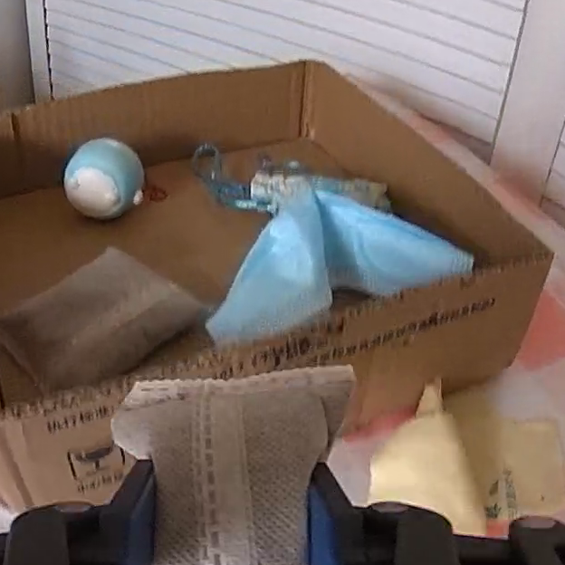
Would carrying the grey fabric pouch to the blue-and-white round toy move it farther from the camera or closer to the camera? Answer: farther
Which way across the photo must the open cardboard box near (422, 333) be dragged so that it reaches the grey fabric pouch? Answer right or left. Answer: left
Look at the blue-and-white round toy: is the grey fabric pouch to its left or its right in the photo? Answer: right
